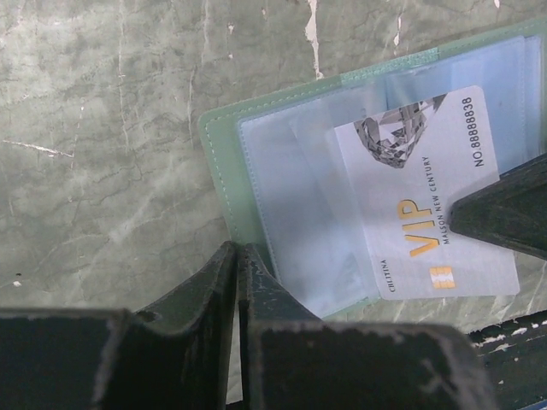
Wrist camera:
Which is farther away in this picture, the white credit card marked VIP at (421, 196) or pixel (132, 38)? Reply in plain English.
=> The white credit card marked VIP at (421, 196) is further.
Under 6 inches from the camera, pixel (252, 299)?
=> yep
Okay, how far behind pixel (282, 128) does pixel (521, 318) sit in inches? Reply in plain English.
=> That's about 2.8 inches.
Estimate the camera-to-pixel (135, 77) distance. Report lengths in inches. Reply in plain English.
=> 4.9 inches from the camera.
